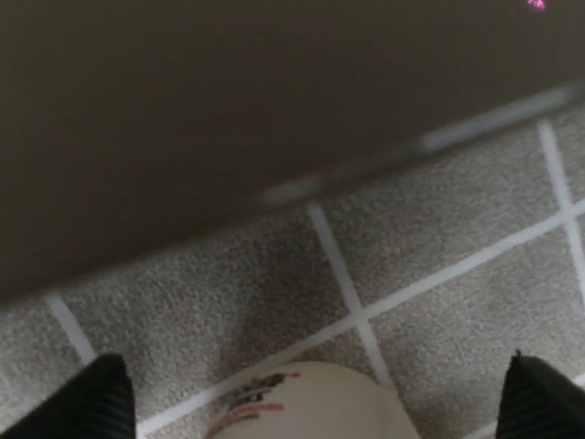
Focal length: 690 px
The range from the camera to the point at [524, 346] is 15 cm.
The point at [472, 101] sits 13 cm from the camera.
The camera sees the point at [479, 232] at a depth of 14 cm.
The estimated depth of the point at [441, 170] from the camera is 13 cm.
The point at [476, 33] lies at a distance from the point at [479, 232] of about 4 cm.
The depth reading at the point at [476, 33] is 12 cm.
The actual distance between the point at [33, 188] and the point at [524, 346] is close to 10 cm.
